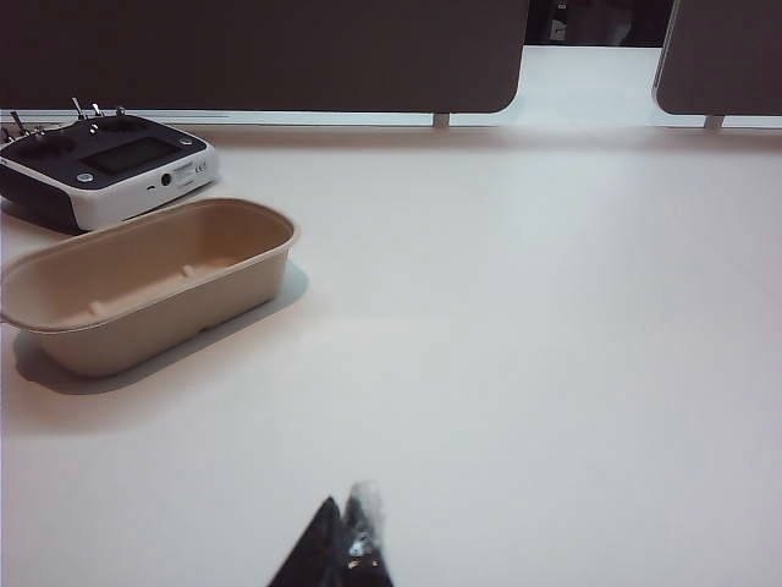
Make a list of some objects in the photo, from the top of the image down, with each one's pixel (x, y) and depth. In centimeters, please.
- dark desk divider panel: [306, 55], 71.7 cm
- dark desk divider panel: [720, 56], 74.5 cm
- white black remote controller: [99, 170], 49.3 cm

